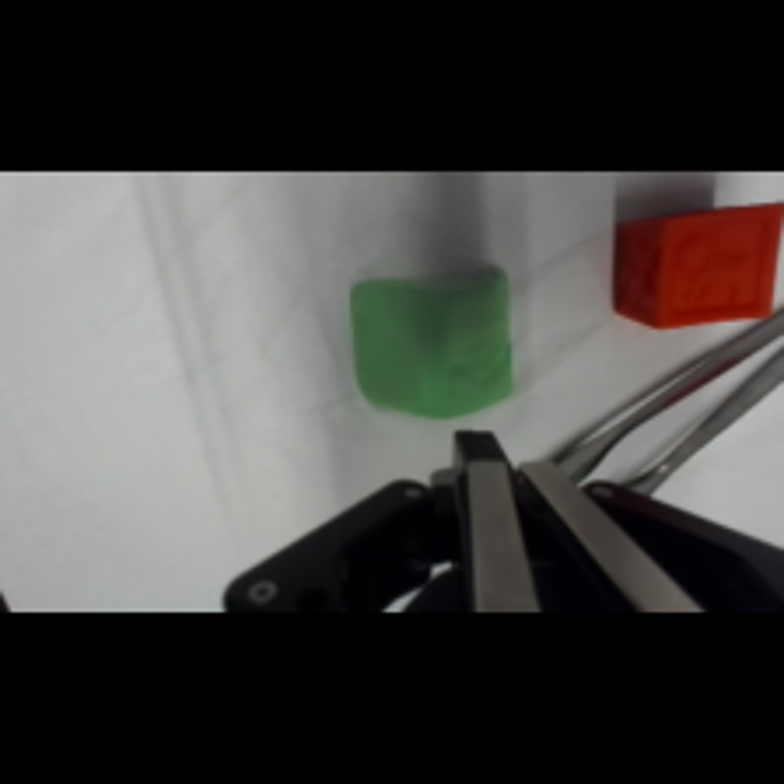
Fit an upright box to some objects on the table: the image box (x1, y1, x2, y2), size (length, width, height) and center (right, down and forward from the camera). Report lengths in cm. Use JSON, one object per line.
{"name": "green block", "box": [350, 270, 514, 420], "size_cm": [9.6, 7.8, 4.5], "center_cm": [2.5, -2.8, 25.5]}

